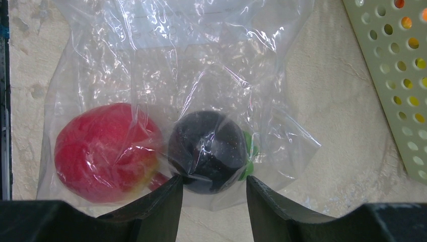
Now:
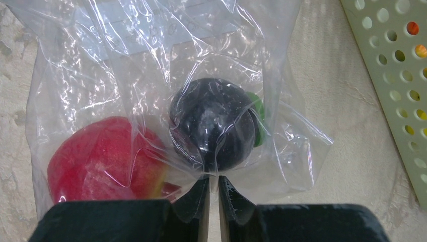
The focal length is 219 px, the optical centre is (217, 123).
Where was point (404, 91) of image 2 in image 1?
[392, 63]
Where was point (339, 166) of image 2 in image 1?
[334, 137]
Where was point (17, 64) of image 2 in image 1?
[33, 39]
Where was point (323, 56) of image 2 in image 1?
[319, 34]
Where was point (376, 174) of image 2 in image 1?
[368, 145]
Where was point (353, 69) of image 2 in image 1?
[347, 46]
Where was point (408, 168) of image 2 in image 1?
[396, 138]
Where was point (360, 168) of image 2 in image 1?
[353, 139]
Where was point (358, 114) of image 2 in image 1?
[351, 88]
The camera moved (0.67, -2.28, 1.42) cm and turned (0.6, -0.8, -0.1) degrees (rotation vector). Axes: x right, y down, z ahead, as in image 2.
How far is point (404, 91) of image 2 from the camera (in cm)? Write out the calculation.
Same point in image 1: (392, 63)
Lens distortion: small
With the camera's turn undone = (392, 63) rotated by (-0.6, 0.8, 0.1) degrees = (397, 65)
Parallax in y = 65 - 91 = -26 px
Pixels from centre = 65 - 123 = -58 px
Depth = (focal length * move down - pixels from centre * move ahead) / parallax = (219 * (-2.28) - (-58) * 1.42) / (-26) = (-499.32 - (-82.36)) / (-26) = -416.96 / (-26) = 16.0 cm
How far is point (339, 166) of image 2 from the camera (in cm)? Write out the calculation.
Same point in image 1: (334, 137)
Lens distortion: small
With the camera's turn undone = (334, 137) rotated by (-0.6, 0.8, 0.1) degrees = (338, 140)
Parallax in y = 140 - 166 = -26 px
Pixels from centre = 140 - 123 = 17 px
Depth = (focal length * move down - pixels from centre * move ahead) / parallax = (219 * (-2.28) - 17 * 1.42) / (-26) = (-499.32 - 24.14) / (-26) = -523.46 / (-26) = 20.1 cm
